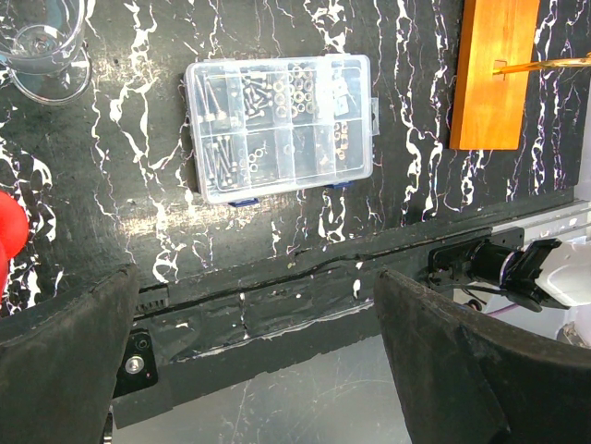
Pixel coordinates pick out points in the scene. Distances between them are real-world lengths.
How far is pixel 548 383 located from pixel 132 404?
0.471 metres

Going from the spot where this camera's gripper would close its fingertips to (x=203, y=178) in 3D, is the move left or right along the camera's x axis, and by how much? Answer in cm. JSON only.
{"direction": "left", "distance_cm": 7.5}

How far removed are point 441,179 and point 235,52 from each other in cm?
34.3

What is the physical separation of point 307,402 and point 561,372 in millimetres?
547

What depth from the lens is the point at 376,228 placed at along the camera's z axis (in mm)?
552

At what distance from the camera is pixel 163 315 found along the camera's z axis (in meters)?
0.438

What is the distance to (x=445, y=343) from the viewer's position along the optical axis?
0.096 metres

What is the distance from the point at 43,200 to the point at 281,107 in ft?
0.812

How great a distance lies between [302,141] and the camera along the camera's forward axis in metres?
0.426

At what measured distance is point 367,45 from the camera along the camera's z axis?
487mm

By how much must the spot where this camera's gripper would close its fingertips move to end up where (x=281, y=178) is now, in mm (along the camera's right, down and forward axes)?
(0, -64, 273)

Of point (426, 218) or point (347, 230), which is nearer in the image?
point (347, 230)

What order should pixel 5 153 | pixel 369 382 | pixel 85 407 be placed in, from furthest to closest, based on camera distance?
pixel 369 382 → pixel 5 153 → pixel 85 407

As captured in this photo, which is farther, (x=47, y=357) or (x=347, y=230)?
(x=347, y=230)

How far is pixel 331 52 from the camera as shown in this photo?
1.528ft

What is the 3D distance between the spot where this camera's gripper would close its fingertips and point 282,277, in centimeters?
35.8

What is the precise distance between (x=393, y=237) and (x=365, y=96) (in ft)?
0.687

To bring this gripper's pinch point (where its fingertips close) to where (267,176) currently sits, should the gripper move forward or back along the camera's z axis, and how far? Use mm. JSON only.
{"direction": "forward", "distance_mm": 265}

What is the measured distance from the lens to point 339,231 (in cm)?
52.4

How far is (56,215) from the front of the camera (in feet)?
1.190

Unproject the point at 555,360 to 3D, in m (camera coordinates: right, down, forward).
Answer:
(0.041, 0.022, 0.066)

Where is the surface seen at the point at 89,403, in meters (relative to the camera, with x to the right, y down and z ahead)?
(-0.056, 0.049, 0.102)

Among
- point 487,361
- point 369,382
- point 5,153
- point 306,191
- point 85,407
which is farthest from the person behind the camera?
point 369,382

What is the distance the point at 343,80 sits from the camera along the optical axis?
43.6 centimetres

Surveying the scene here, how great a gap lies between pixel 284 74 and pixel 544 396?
384 millimetres

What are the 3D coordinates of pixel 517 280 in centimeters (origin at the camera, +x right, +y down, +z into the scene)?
(28.8, 7.6, 54.2)

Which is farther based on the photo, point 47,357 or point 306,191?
point 306,191
